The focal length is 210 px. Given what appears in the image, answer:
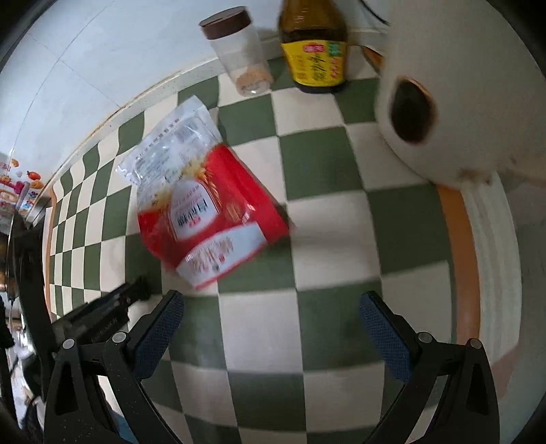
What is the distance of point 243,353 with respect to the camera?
159 mm

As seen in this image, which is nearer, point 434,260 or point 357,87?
point 434,260

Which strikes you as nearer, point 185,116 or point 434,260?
point 434,260

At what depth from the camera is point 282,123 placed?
0.645 ft

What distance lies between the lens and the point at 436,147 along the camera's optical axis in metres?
0.11

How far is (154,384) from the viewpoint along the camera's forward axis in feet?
0.57

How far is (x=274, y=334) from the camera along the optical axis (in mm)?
157

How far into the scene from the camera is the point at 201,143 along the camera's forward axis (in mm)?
213

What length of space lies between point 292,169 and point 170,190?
13.4 centimetres

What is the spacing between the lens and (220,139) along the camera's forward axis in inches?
8.26

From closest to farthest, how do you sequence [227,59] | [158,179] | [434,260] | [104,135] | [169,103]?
1. [434,260]
2. [227,59]
3. [158,179]
4. [169,103]
5. [104,135]

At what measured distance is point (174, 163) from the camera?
0.22 metres

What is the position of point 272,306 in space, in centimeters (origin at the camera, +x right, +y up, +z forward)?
(0.1, -6.0, 16.3)

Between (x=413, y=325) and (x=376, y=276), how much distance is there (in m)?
0.06

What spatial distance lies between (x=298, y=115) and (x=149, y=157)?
19.3 cm

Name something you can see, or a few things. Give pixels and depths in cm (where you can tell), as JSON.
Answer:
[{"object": "yellow label", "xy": [316, 51]}, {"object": "snack bag", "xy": [205, 202], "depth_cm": 19.5}, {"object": "white rounded appliance", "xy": [461, 89]}, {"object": "brown lid", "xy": [227, 23]}]

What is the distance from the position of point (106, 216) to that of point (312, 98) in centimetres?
32.5

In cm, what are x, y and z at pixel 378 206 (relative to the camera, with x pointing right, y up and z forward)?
(9.0, 2.1, 15.8)
